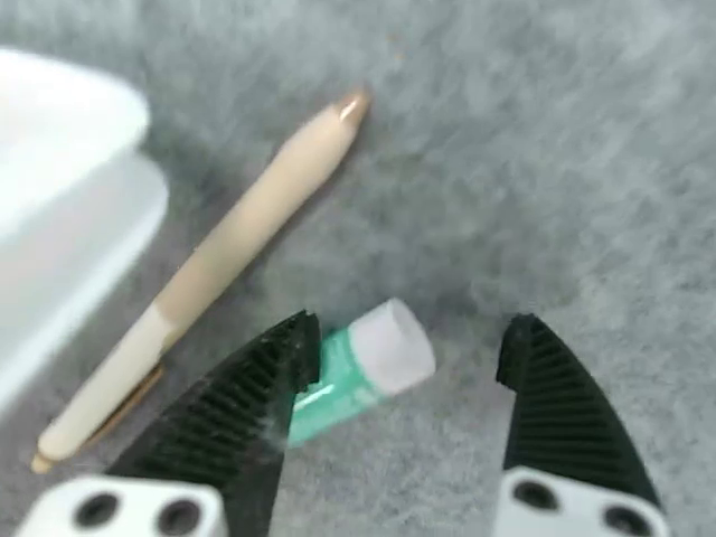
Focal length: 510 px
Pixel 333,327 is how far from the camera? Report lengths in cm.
It's roughly 13.0 cm from the lens.
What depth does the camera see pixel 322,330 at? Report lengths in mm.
That's 132 mm.
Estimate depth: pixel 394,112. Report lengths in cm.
I'd estimate 10.6 cm.
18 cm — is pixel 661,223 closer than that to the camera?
Yes.
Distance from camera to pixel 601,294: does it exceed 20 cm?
No.
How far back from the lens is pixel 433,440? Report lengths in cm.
Somewhere near 14.5 cm.
